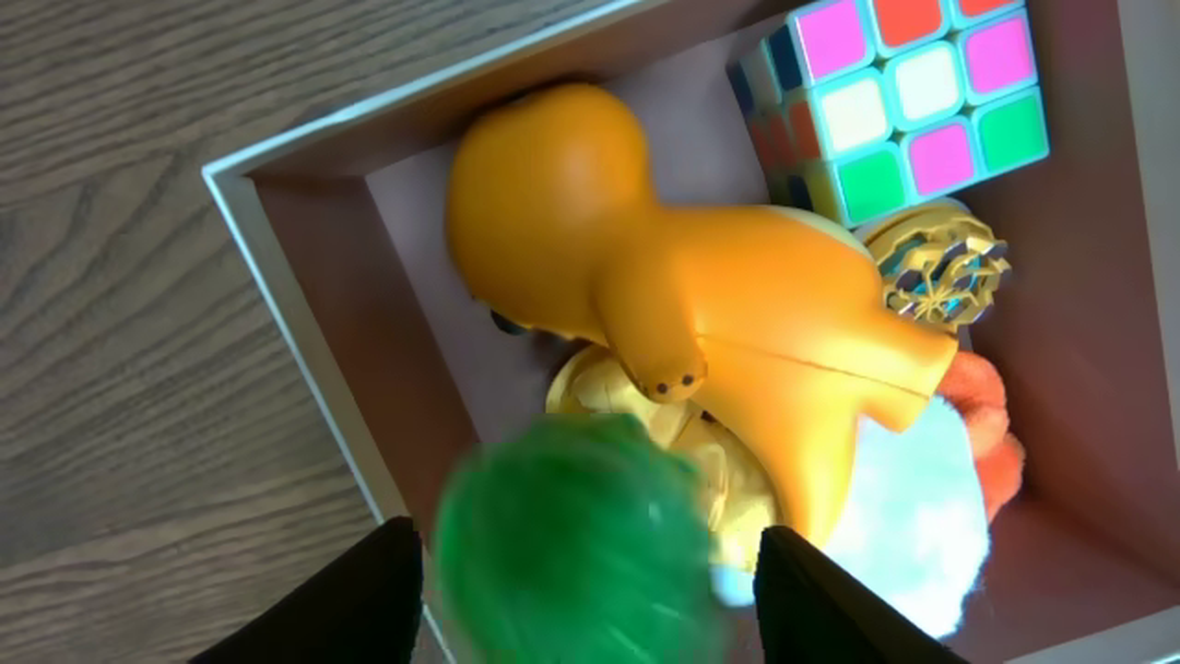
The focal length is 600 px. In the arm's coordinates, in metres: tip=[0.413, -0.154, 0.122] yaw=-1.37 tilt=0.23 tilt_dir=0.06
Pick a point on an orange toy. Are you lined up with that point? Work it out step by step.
Orange toy: pixel (727, 294)
Where the gripper would land: (578, 370)
Error right in the image ~ 0.032 m
Error up in the image ~ 0.033 m
Image right, in the arm's axes = (cos(yaw), sin(yaw)) = (cos(-1.37), sin(-1.37)) = (0.199, -0.980)
Image up, in the arm's axes = (-sin(yaw), cos(yaw)) = (0.980, 0.199)
Move = error right * image right + error up * image up = 0.032 * (0.199, -0.980) + 0.033 * (0.980, 0.199) = (0.039, -0.025) m
New position = tip + move = (0.413, -0.154) + (0.039, -0.025) = (0.452, -0.179) m
Distance to move = sqrt(0.039**2 + (-0.025)**2) = 0.046 m
Lined up (within 0.02 m)? 0.046 >= 0.02, so no
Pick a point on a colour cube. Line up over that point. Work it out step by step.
Colour cube: pixel (887, 91)
Where the gripper would land: (578, 370)
Error right in the image ~ 0.075 m
Error up in the image ~ 0.080 m
Image right, in the arm's axes = (cos(yaw), sin(yaw)) = (cos(-1.37), sin(-1.37)) = (0.199, -0.980)
Image up, in the arm's axes = (-sin(yaw), cos(yaw)) = (0.980, 0.199)
Move = error right * image right + error up * image up = 0.075 * (0.199, -0.980) + 0.080 * (0.980, 0.199) = (0.093, -0.058) m
New position = tip + move = (0.413, -0.154) + (0.093, -0.058) = (0.506, -0.212) m
Distance to move = sqrt(0.093**2 + (-0.058)**2) = 0.110 m
Lined up before the move (within 0.02 m)? 0.110 >= 0.02, so no
